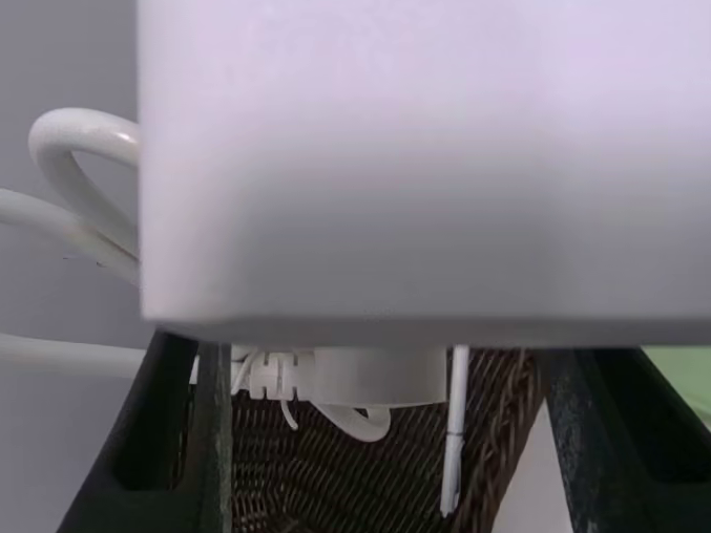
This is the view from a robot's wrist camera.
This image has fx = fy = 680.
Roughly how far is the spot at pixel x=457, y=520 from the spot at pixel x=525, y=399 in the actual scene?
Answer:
61 mm
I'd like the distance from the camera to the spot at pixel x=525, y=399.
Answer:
283 mm
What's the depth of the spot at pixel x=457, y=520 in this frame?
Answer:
287 mm
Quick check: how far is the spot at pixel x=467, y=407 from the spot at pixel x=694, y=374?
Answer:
118 mm
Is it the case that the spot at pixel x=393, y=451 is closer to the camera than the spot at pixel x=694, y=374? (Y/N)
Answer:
N
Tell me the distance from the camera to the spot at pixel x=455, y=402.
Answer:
382 mm
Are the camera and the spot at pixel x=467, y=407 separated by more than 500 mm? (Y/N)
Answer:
N
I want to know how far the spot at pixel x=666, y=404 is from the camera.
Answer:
98 mm
